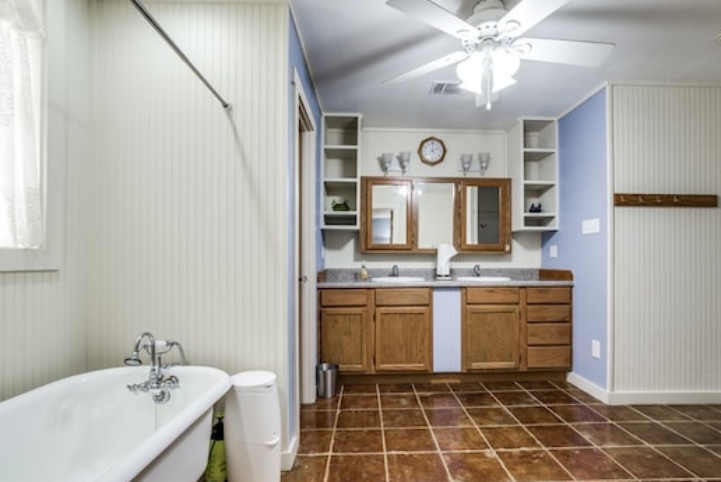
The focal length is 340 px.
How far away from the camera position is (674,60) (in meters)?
2.36

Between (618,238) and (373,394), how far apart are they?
2251 millimetres

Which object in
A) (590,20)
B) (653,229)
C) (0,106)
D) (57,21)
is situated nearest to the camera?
(0,106)

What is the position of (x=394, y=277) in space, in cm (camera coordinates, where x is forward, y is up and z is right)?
(341, -38, 35)

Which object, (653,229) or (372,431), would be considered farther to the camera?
(653,229)

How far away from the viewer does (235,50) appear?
71.1 inches

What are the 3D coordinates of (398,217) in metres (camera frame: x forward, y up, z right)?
(3.42, 0.23, 0.39)

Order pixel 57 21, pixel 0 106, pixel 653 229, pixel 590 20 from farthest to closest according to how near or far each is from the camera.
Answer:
pixel 653 229
pixel 590 20
pixel 57 21
pixel 0 106

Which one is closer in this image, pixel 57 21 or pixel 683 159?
pixel 57 21

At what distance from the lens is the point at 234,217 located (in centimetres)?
176

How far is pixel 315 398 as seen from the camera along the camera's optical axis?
2567mm

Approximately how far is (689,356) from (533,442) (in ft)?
5.30

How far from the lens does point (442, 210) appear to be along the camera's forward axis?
11.3ft

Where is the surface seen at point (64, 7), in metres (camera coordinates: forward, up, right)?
(1.65, 1.08, -1.38)

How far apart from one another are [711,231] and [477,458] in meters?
2.53

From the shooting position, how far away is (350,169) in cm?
344

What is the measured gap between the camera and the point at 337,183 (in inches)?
129

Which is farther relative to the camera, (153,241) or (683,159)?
(683,159)

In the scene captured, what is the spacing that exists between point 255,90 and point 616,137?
8.63 feet

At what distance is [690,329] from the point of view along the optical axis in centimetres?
252

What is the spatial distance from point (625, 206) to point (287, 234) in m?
2.52

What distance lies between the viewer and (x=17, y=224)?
4.62 feet

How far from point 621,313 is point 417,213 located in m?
1.86
